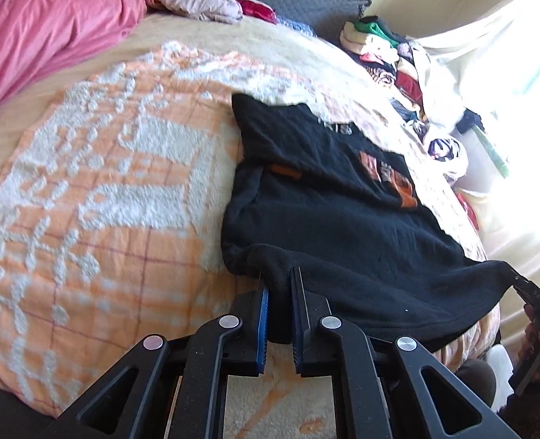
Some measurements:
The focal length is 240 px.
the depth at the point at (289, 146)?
32.3cm.
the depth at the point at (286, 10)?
137.7cm.
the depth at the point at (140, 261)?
17.8cm.
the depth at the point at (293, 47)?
89.3cm.
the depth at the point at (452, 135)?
156.4cm.
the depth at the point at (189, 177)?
25.8cm.
